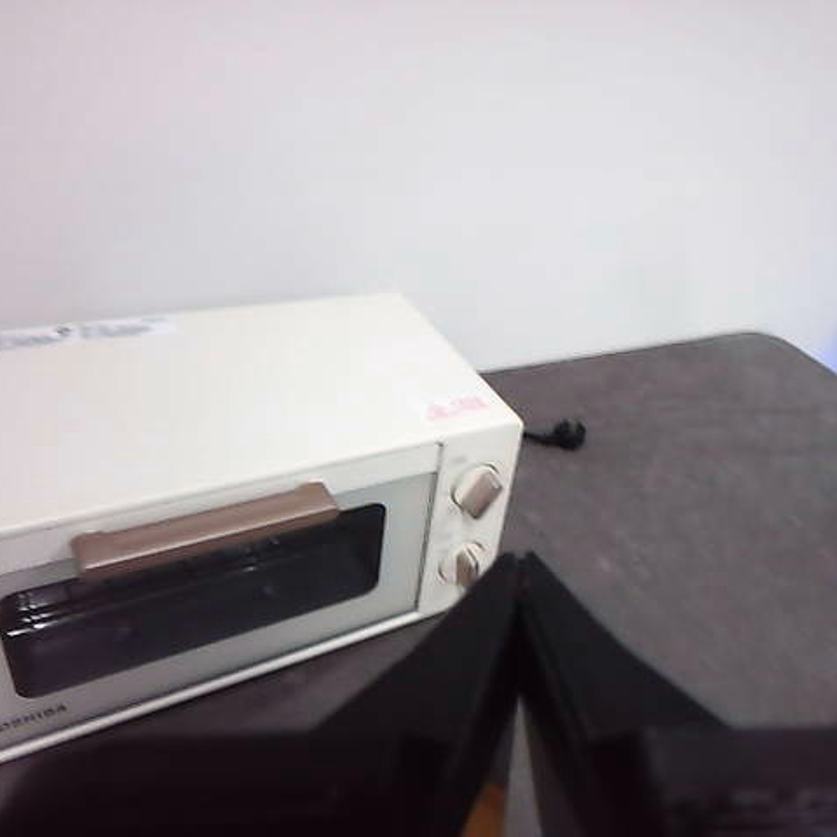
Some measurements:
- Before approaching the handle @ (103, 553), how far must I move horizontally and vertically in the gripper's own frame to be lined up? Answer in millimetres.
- 210 millimeters left / 133 millimeters down.
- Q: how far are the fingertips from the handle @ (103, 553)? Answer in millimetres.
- 351 millimeters.
